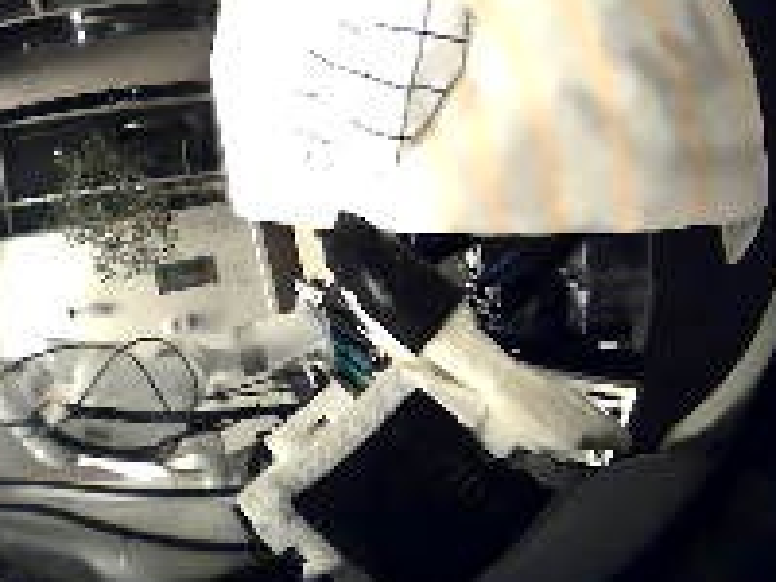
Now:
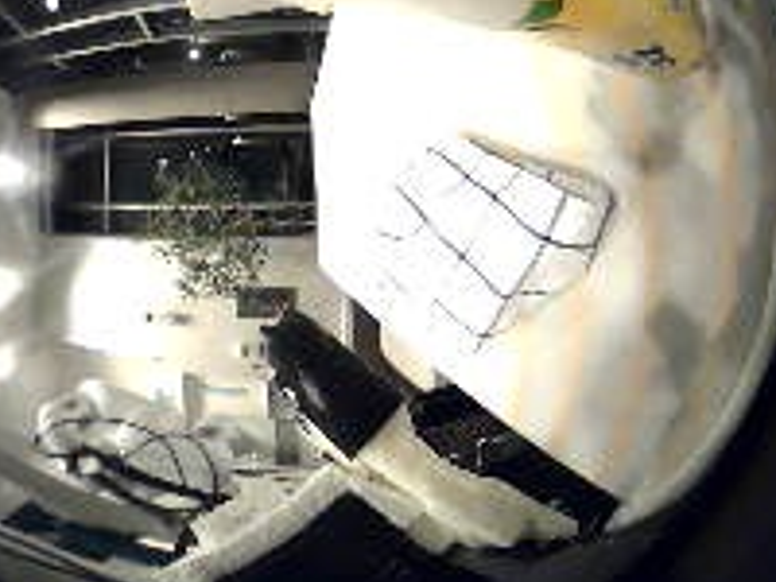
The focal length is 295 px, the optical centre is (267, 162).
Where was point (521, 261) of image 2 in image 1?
[411, 59]
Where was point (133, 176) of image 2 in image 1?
[30, 169]
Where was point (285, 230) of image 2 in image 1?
[193, 199]
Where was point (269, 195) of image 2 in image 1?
[172, 169]
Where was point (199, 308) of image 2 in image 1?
[121, 292]
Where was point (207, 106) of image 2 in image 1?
[99, 83]
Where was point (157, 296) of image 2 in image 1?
[75, 290]
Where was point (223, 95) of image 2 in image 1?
[114, 69]
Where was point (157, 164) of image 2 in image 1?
[53, 154]
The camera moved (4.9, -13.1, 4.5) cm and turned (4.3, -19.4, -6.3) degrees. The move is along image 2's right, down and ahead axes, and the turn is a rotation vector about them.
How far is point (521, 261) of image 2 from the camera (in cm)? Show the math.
In image 1: (411, 59)
Lens distortion: too large to triangulate
Depth ≈ 15.5 cm
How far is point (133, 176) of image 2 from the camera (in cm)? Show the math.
In image 1: (30, 169)
Lens distortion: too large to triangulate
Depth ≈ 350.5 cm
